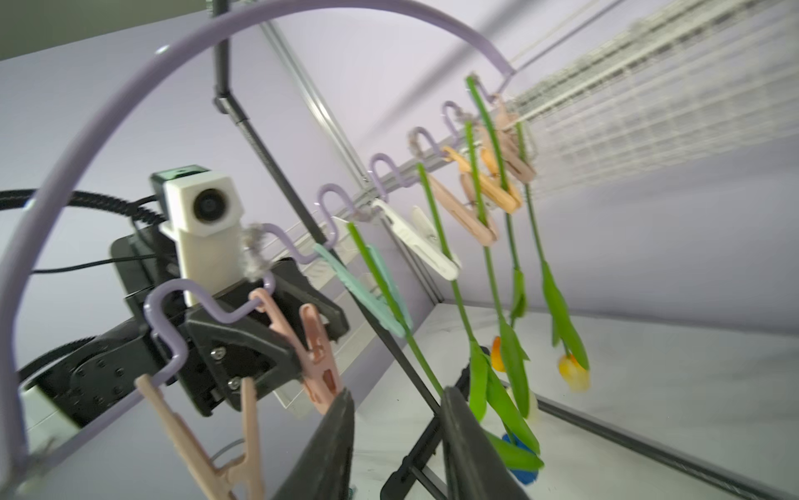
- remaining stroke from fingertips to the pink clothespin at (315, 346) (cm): 6.3
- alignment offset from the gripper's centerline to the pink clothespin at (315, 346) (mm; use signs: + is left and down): (49, 40)
